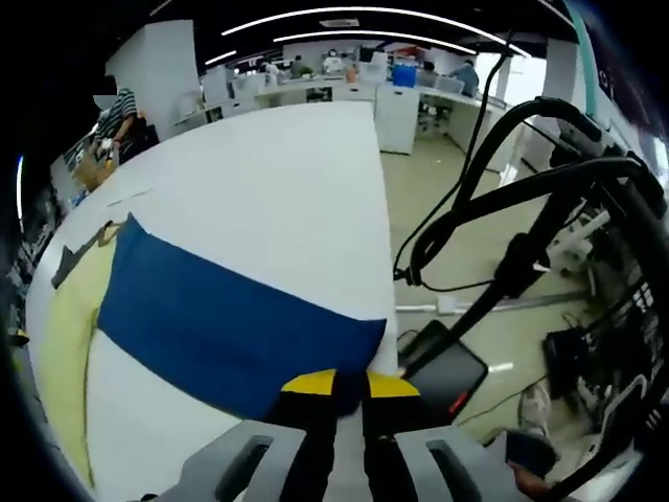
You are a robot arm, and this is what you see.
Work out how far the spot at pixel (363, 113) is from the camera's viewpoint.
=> ~518 millimetres
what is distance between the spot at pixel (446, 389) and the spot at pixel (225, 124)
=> ~1239 millimetres
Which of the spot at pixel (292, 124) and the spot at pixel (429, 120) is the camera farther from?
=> the spot at pixel (429, 120)
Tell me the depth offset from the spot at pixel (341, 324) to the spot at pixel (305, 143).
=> ~230 millimetres
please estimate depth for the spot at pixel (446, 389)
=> ~641 millimetres
